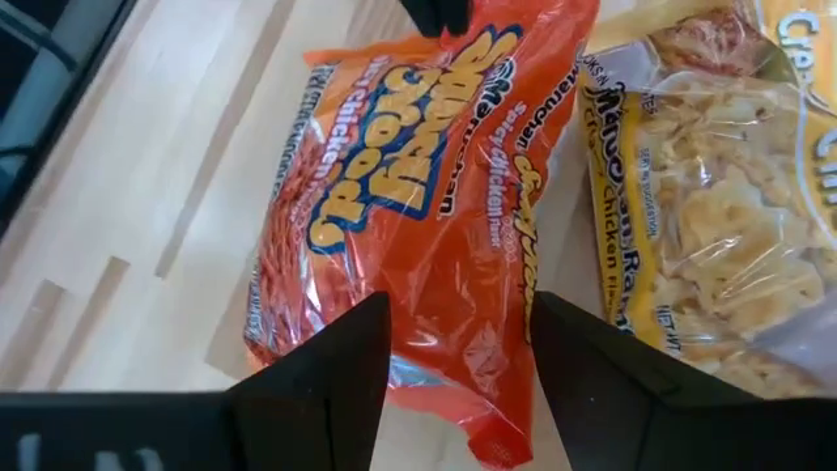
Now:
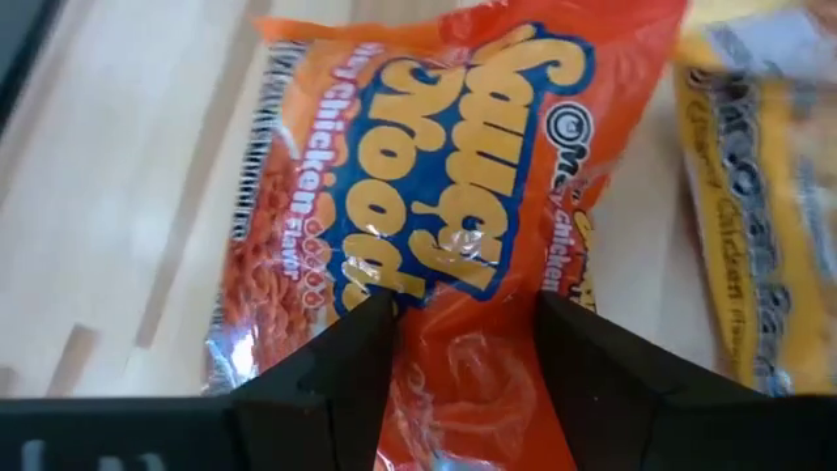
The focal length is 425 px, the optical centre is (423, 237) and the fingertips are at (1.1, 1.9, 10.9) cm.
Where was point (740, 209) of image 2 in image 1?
[616, 194]
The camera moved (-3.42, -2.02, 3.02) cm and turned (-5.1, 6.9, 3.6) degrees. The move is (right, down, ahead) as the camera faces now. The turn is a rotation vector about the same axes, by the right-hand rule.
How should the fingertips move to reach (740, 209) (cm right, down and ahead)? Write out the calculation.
Same point in image 1: (616, 194)
Lens distortion: small
Without the rotation = (616, 194) rotated by (5.1, -6.9, -3.6) degrees = (555, 148)
Disparity in x = 555 − 740 = -185 px
Pixels from centre = 555 − 423 = 132 px
Depth = (focal length × move right − pixels from centre × move ahead) ÷ disparity = (425 × (-3.42) − 132 × 3.02) ÷ (-185) = (-1453.5 − 398.64) ÷ (-185) = -1852.14 ÷ (-185) = 10.0 cm
Right of the camera = (x − centre x) × depth ÷ focal length = (740 − 423) × 10.0 ÷ 425 = 7.5 cm
Down from the camera = (y − centre y) × depth ÷ focal length = (209 − 237) × 10.0 ÷ 425 = -0.7 cm
From the fingertips = (right, down, depth) − fingertips = (7.5, -0.7, 10.0) − (1.1, 1.9, 10.9) = (6.4, -2.6, -0.9) cm
Between the fingers? no
